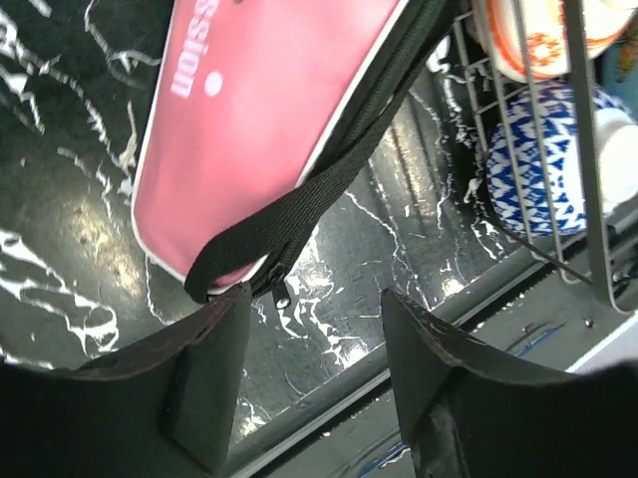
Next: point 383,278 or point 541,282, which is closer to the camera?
point 383,278
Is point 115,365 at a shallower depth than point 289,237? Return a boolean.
True
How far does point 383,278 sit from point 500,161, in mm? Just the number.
117
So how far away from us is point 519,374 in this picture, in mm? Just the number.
67
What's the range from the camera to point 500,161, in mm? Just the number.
266
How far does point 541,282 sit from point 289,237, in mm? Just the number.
290
